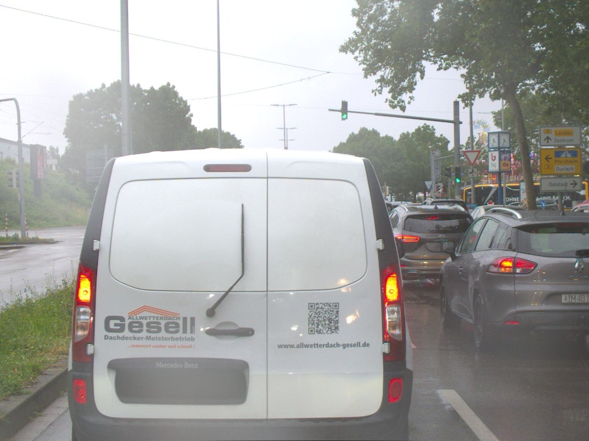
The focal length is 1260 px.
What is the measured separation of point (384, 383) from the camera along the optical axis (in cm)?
607

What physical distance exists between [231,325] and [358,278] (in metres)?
0.64

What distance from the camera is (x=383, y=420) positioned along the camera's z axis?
6.03 metres

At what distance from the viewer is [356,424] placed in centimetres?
602

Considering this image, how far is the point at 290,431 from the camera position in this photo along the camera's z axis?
236 inches

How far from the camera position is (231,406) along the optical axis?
5.97 m

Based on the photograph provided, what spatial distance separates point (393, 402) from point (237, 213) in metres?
1.17

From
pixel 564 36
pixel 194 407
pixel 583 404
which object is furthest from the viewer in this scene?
pixel 564 36

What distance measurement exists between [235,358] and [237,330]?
5.0 inches

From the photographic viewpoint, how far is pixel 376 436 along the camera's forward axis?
601cm

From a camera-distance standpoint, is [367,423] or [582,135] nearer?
[367,423]

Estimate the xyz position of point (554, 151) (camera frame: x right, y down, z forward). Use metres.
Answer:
(8.96, -2.36, 43.41)

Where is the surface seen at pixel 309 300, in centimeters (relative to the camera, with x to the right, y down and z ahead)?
(7, 38, 602)

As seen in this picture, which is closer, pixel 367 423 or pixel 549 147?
pixel 367 423

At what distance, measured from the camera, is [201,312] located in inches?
237

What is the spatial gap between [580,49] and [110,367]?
34105 mm

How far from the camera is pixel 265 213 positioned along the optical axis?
19.8ft

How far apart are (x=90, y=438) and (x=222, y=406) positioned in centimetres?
64

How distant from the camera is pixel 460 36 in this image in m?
45.0

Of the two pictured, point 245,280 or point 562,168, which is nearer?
point 245,280

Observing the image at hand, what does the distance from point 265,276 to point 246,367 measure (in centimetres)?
44

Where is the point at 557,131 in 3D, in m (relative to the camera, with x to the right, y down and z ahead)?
(9.07, -3.05, 43.42)

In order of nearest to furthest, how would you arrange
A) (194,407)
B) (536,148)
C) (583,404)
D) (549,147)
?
1. (194,407)
2. (583,404)
3. (549,147)
4. (536,148)
